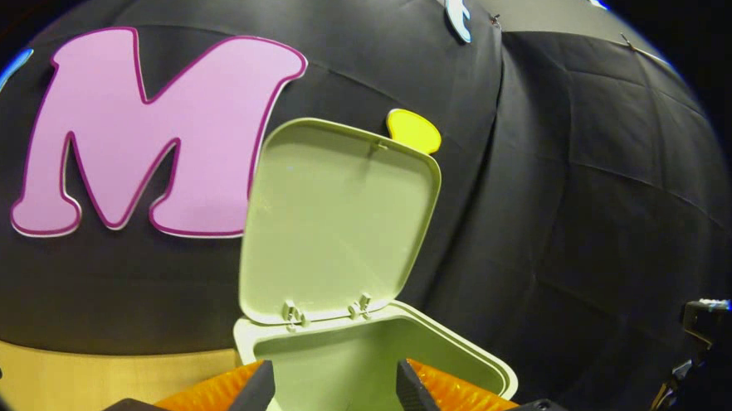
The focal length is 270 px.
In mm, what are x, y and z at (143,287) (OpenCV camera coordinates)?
(-301, 113, 255)

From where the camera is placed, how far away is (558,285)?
0.554 m

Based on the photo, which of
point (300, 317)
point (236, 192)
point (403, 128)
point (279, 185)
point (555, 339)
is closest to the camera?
point (279, 185)

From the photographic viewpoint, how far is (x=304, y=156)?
0.203 meters

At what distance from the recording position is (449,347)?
0.760 feet

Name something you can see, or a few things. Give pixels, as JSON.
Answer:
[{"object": "table", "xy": [57, 380]}]

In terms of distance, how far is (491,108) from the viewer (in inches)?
27.60

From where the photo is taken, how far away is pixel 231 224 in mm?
310

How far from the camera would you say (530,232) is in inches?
25.93

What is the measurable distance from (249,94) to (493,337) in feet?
2.824

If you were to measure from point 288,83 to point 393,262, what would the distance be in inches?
11.31

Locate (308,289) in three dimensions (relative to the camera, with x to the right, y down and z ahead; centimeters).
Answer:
(-5.4, 8.8, 23.5)

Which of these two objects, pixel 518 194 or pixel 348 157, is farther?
pixel 518 194

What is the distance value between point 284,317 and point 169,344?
310 mm

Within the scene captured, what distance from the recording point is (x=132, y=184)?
0.711 ft

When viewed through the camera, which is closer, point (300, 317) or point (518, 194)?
point (300, 317)

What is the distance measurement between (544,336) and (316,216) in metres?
0.721

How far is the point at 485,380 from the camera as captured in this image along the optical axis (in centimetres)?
18.6
